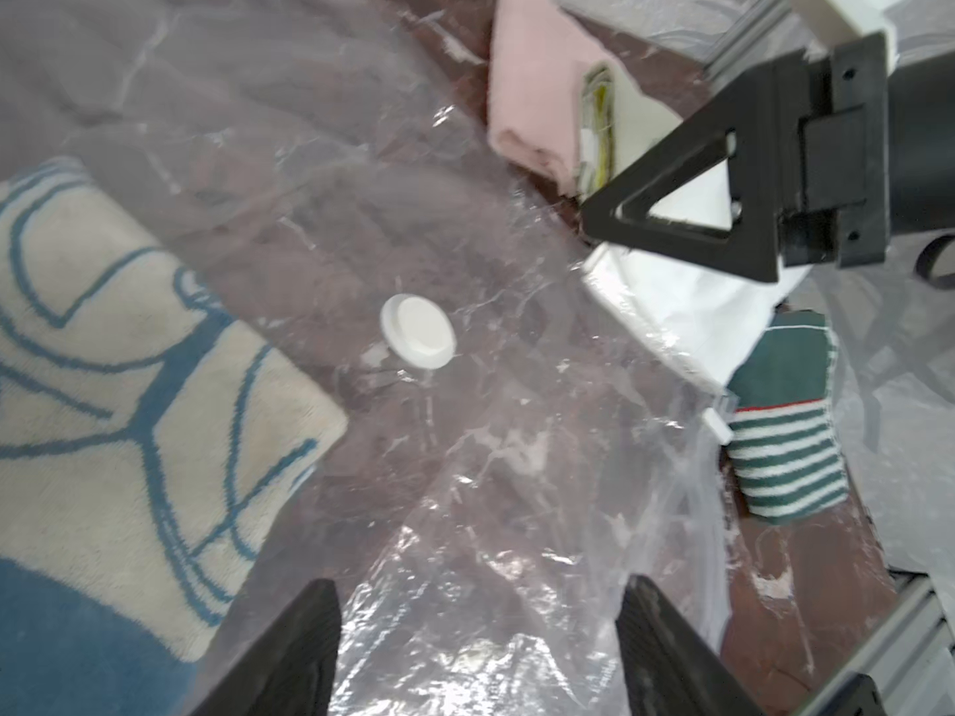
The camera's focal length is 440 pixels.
- Estimate the small white round valve's position minus the fingertip point, component-wise along the camera axes x forward, y left, z up, in centimeters.
= (21.3, 4.2, 6.2)
